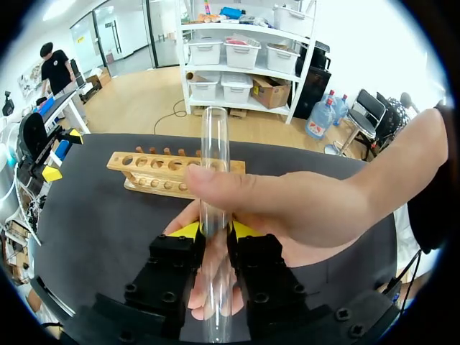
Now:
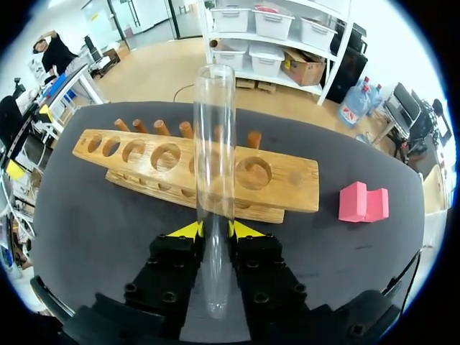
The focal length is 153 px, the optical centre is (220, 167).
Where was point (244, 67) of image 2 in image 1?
[217, 96]
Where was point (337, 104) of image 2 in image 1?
[304, 120]
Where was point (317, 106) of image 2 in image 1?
[285, 125]
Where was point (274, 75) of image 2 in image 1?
[244, 102]
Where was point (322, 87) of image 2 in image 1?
[289, 107]
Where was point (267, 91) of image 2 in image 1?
[239, 117]
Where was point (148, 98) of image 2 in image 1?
[130, 128]
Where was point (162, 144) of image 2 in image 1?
[172, 161]
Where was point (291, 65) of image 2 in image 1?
[259, 91]
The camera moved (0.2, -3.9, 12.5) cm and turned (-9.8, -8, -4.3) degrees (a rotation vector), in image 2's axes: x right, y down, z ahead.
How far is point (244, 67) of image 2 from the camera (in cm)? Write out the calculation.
In image 1: (217, 96)
Lens distortion: too large to triangulate
Estimated depth: about 121.9 cm
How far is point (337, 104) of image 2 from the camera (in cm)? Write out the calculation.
In image 1: (304, 120)
Lens distortion: too large to triangulate
Estimated depth: about 122.3 cm
